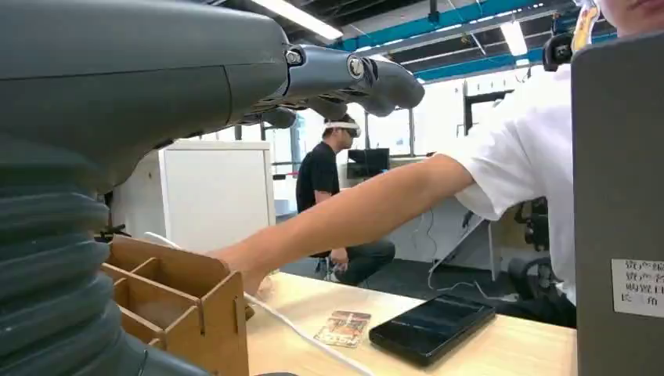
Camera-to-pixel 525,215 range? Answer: About 1628 millimeters
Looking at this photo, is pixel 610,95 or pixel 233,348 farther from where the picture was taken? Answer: Pixel 233,348
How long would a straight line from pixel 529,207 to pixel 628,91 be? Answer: About 1692 millimeters
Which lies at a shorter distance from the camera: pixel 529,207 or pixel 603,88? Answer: Pixel 603,88
